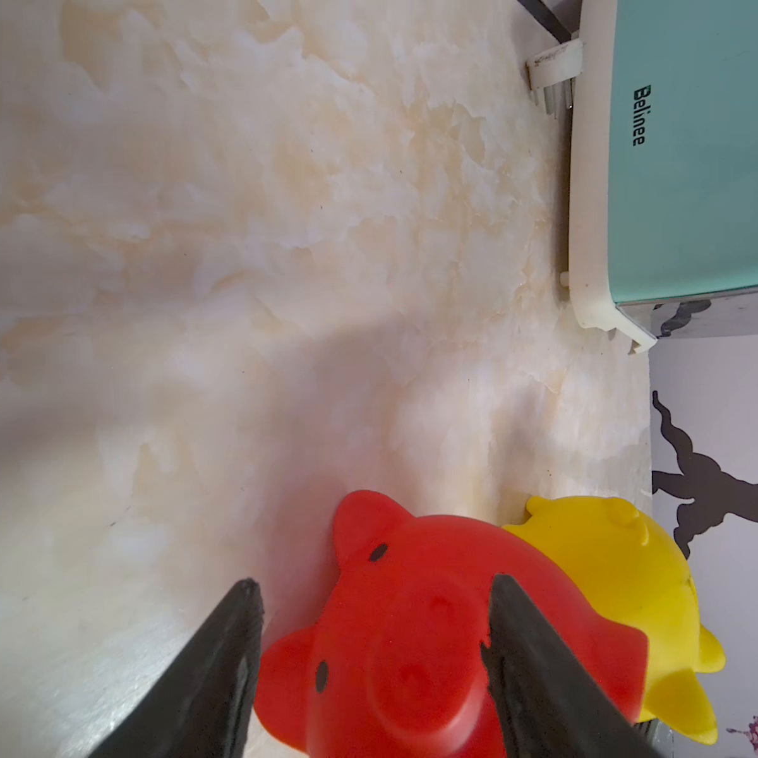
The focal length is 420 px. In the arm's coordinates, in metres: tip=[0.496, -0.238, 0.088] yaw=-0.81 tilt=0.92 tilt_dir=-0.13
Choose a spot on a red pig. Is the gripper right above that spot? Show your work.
Red pig: at (376, 680)
Spot straight below the gripper: (224, 530)
Offset right in the picture ≈ 0.013 m
Offset up in the picture ≈ -0.027 m
Picture right, in the arm's axes = (cos(yaw), sin(yaw)) = (cos(-0.81), sin(-0.81)) = (0.689, -0.724)
Picture up, in the arm's axes = (-sin(yaw), cos(yaw)) = (0.724, 0.689)
Move = offset right · picture right + offset up · picture up = 0.013 · (0.689, -0.724) + (-0.027) · (0.724, 0.689) = (-0.011, -0.028) m
Goal = tip + move = (0.496, -0.238) + (-0.011, -0.028) = (0.485, -0.266) m
Length of the move = √((-0.011)² + (-0.028)²) = 0.030 m
Lined up (within 0.02 m)? 0.030 ≥ 0.02, so no
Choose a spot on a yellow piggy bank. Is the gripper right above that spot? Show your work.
Yellow piggy bank: at (620, 556)
Spot straight below the gripper: (224, 530)
Offset right in the picture ≈ 0.198 m
Offset up in the picture ≈ -0.043 m
Picture right, in the arm's axes = (cos(yaw), sin(yaw)) = (cos(-0.81), sin(-0.81)) = (0.689, -0.724)
Picture up, in the arm's axes = (-sin(yaw), cos(yaw)) = (0.724, 0.689)
Move = offset right · picture right + offset up · picture up = 0.198 · (0.689, -0.724) + (-0.043) · (0.724, 0.689) = (0.105, -0.173) m
Goal = tip + move = (0.496, -0.238) + (0.105, -0.173) = (0.601, -0.411) m
Length of the move = √(0.105² + (-0.173)²) = 0.202 m
Lined up (within 0.02 m)? 0.202 ≥ 0.02, so no
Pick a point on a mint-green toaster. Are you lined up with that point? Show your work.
Mint-green toaster: at (755, 112)
Spot straight below the gripper: (224, 530)
Offset right in the picture ≈ 0.300 m
Offset up in the picture ≈ 0.215 m
Picture right, in the arm's axes = (cos(yaw), sin(yaw)) = (cos(-0.81), sin(-0.81)) = (0.689, -0.724)
Picture up, in the arm's axes = (-sin(yaw), cos(yaw)) = (0.724, 0.689)
Move = offset right · picture right + offset up · picture up = 0.300 · (0.689, -0.724) + 0.215 · (0.724, 0.689) = (0.362, -0.069) m
Goal = tip + move = (0.496, -0.238) + (0.362, -0.069) = (0.858, -0.307) m
Length of the move = √(0.362² + (-0.069)²) = 0.369 m
Lined up (within 0.02 m)? 0.369 ≥ 0.02, so no
